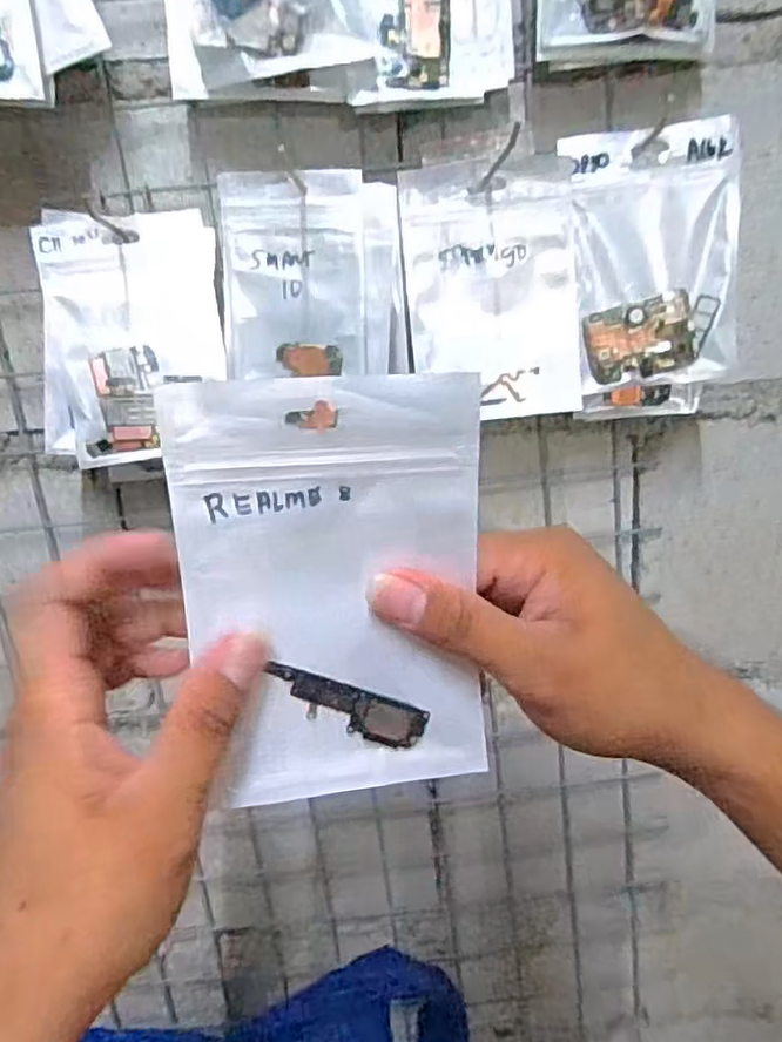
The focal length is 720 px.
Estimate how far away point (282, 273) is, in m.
0.419
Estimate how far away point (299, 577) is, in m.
0.245
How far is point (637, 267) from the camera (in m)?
0.448
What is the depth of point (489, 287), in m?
0.449
